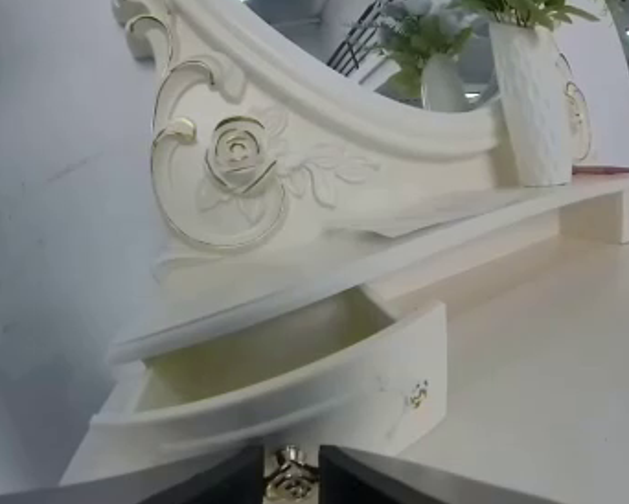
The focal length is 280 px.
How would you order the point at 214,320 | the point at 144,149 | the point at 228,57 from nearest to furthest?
the point at 214,320
the point at 228,57
the point at 144,149

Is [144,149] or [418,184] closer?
[144,149]

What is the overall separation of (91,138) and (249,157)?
18.7 cm

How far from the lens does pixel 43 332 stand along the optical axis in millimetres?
240

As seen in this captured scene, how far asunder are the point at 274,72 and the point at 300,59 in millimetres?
27

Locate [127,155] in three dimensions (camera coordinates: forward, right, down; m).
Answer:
(0.256, -0.192, -0.109)

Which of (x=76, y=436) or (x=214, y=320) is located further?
(x=76, y=436)

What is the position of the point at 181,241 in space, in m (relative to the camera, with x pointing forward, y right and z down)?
(0.245, -0.124, -0.013)

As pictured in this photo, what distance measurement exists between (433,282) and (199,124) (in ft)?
0.97

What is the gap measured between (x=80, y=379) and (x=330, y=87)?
0.44m

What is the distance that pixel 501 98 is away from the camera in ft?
0.94

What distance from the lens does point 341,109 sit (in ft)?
0.84

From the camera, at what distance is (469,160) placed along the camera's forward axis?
1.033 ft

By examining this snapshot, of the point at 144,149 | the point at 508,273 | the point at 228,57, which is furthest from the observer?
the point at 508,273

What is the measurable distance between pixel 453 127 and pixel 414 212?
10.6 cm

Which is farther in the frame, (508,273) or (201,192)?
(508,273)

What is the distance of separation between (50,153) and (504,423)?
460mm

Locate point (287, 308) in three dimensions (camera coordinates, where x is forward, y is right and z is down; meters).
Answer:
(0.135, -0.013, 0.028)

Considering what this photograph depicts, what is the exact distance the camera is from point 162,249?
25.1 cm

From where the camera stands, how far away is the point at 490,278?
0.955ft

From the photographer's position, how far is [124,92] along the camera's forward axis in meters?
0.25

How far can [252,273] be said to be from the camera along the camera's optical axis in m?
0.24

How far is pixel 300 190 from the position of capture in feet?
0.88
